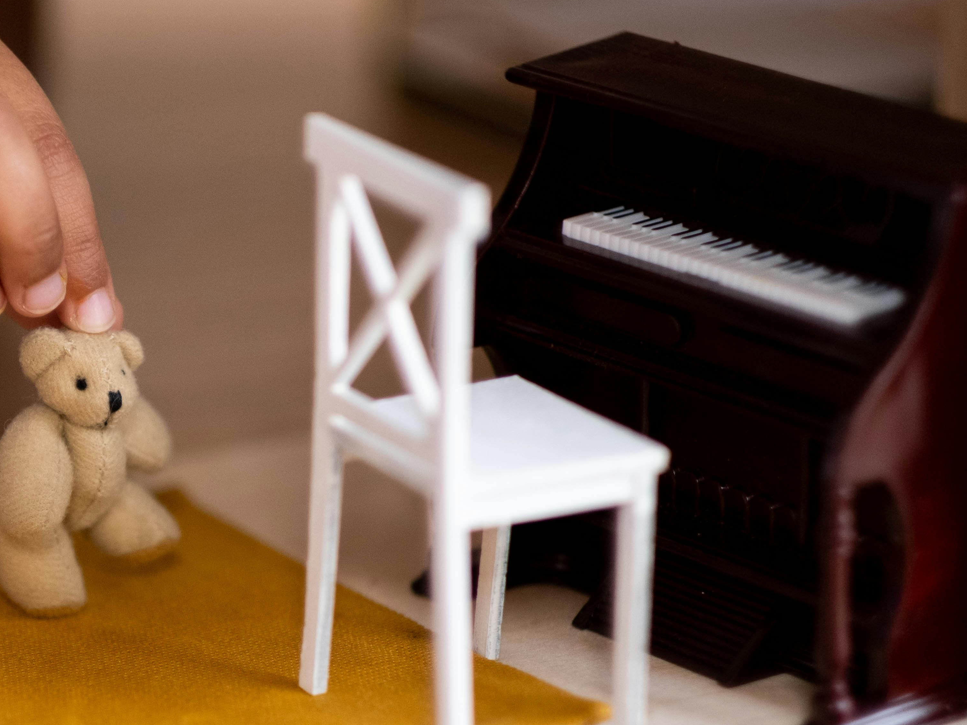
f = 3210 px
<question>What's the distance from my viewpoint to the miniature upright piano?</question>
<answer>45.7 cm.</answer>
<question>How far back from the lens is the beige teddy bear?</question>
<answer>49.6 cm.</answer>
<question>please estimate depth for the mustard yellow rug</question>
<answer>47.6 cm.</answer>
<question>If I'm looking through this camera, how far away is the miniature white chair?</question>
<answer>42.9 cm.</answer>
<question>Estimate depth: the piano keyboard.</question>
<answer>46.8 cm.</answer>
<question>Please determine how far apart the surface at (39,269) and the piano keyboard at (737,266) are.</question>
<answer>10.2 cm.</answer>
